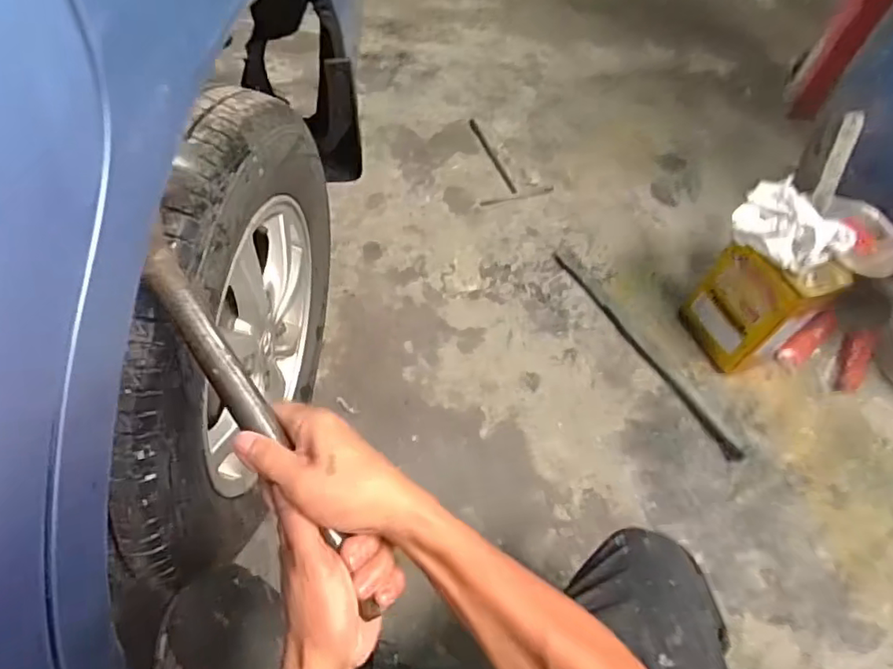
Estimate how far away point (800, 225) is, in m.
0.984
